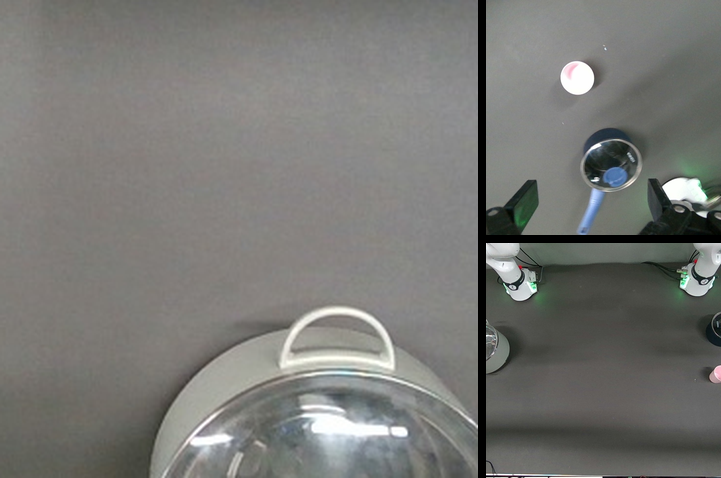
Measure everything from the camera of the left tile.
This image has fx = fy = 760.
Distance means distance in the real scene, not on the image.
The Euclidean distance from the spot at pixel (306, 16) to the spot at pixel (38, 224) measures 25.8 cm.
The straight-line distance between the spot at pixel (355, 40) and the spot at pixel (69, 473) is 40.5 cm.
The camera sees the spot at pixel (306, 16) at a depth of 58.0 cm.
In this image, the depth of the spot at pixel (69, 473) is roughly 59.7 cm.
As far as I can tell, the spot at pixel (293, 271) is 59.5 cm from the camera.
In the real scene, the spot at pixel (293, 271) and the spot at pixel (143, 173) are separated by 13.7 cm, point to point.
